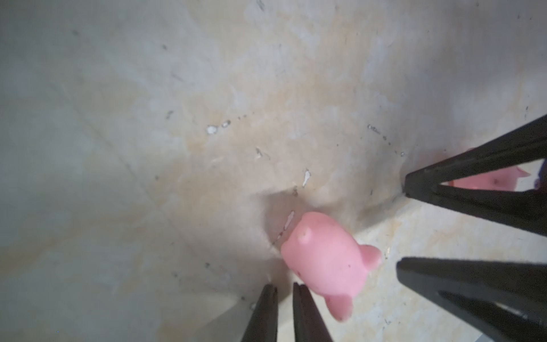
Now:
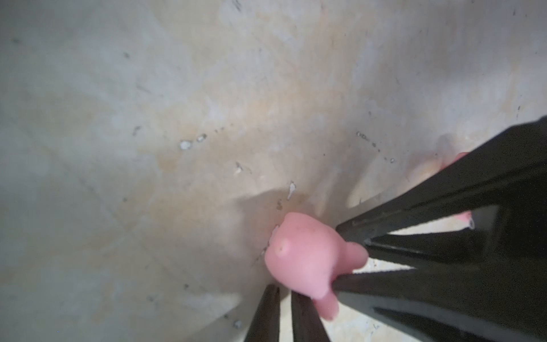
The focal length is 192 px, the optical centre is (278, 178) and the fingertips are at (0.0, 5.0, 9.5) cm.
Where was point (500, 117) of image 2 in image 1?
[509, 116]
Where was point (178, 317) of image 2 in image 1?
[199, 295]
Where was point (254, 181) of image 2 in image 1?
[272, 167]
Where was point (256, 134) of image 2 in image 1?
[275, 122]
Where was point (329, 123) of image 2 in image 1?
[342, 115]
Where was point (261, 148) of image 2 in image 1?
[280, 135]
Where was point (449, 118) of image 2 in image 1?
[457, 115]
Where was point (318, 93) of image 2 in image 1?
[332, 87]
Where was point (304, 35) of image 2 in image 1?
[320, 33]
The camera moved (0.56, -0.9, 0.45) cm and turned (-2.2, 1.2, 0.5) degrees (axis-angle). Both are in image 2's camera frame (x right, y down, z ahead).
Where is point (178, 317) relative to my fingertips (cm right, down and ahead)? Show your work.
Same point in image 1: (199, 295)
Lens distortion: small
Corrected for the turn = (199, 295) rotated by (2.2, -1.2, -0.5) degrees = (197, 287)
Disparity in y = 287 − 317 = -30 px
Pixels from centre = 287 − 178 = 109 px
Depth = (focal length × move down − pixels from centre × move ahead) ÷ disparity = (192 × (-0.9) − 109 × 0.45) ÷ (-30) = (-172.8 − 49.05) ÷ (-30) = -221.85 ÷ (-30) = 7.4 cm
Right of the camera ≈ -3.9 cm
Down from the camera ≈ 5.0 cm
Offset = (right, down, depth) − fingertips = (-3.9, 5.0, 7.4) − (0.0, 5.0, 9.5) = (-3.9, 0.0, -2.1) cm
Would the fingertips close on that exact spot? maybe
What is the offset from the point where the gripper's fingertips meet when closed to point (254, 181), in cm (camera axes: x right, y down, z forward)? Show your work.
Same point in image 1: (272, 167)
Lens distortion: small
Corrected for the turn = (272, 167) rotated by (2.2, -1.2, -0.5) degrees = (268, 160)
Disparity in y = 160 − 181 = -21 px
Pixels from centre = 160 − 178 = -18 px
Depth = (focal length × move down − pixels from centre × move ahead) ÷ disparity = (192 × (-0.9) − (-18) × 0.45) ÷ (-21) = (-172.8 − (-8.1)) ÷ (-21) = -164.7 ÷ (-21) = 7.8 cm
Right of the camera = (x − centre x) × depth ÷ focal length = (254 − 278) × 7.8 ÷ 192 = -1.0 cm
Down from the camera = (y − centre y) × depth ÷ focal length = (181 − 178) × 7.8 ÷ 192 = 0.1 cm
Offset = (right, down, depth) − fingertips = (-1.0, 0.1, 7.8) − (0.0, 5.0, 9.5) = (-1.0, -4.9, -1.7) cm
Would the fingertips close on that exact spot? no
